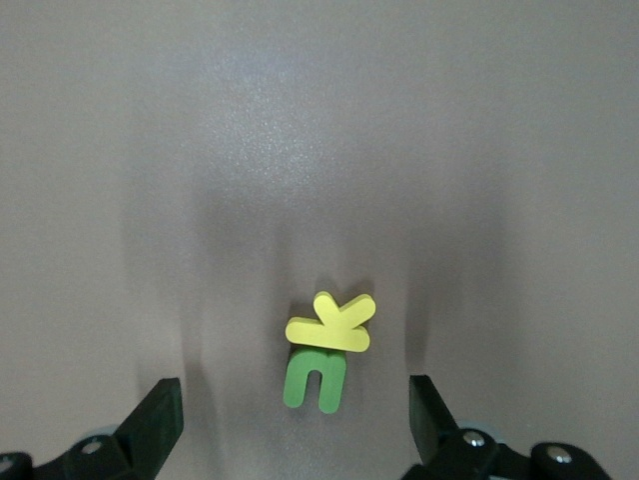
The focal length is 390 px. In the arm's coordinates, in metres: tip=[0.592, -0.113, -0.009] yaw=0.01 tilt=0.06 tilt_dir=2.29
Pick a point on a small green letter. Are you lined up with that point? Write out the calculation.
Small green letter: pixel (329, 362)
Where the gripper would land: (296, 382)
Offset right in the image: about 0.015 m
Offset up in the image: about 0.013 m
Image right, in the arm's axes = (cos(yaw), sin(yaw)) = (cos(0.01), sin(0.01)) = (1.000, 0.010)
Image up, in the arm's axes = (-sin(yaw), cos(yaw)) = (-0.010, 1.000)
Move = offset right * image right + offset up * image up = 0.015 * (1.000, 0.010) + 0.013 * (-0.010, 1.000) = (0.015, 0.013) m
Target = tip + move = (0.592, -0.113) + (0.015, 0.013) = (0.607, -0.100) m
Length of the move = sqrt(0.015^2 + 0.013^2) = 0.01985 m
Lined up (within 0.02 m)? 0.01985 < 0.02, so yes
